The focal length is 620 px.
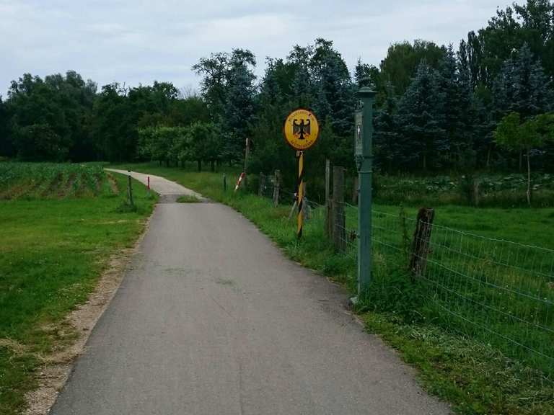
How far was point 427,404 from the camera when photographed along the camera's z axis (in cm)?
460

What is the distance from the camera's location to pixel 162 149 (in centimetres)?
6575

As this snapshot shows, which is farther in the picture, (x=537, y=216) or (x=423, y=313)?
(x=537, y=216)

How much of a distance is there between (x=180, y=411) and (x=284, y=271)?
592cm

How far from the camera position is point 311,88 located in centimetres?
4691

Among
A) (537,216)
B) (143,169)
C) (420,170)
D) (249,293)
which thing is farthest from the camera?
(143,169)

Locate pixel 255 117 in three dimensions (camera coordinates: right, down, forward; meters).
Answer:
(-1.55, -6.57, 45.16)

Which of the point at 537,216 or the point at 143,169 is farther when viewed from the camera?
the point at 143,169

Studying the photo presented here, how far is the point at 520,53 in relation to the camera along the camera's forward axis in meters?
47.8

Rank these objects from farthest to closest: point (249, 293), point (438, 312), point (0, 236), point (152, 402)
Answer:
point (0, 236), point (249, 293), point (438, 312), point (152, 402)

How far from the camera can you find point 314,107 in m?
41.4

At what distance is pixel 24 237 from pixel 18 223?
497cm

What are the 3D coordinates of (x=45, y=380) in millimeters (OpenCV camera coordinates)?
(-1943, 1452, 5227)

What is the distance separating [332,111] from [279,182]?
21.8 m

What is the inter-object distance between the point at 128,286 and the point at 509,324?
5.32m

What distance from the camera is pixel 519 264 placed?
13.3 metres

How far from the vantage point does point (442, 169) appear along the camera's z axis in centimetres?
4825

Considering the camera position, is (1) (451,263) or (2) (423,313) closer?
(2) (423,313)

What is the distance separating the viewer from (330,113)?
41656 millimetres

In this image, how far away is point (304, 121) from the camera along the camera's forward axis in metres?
13.3

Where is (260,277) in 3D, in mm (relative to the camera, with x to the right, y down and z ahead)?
(-258, 1105, 9875)

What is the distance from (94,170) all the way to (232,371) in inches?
1980

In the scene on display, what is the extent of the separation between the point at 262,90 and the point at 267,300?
43194 mm
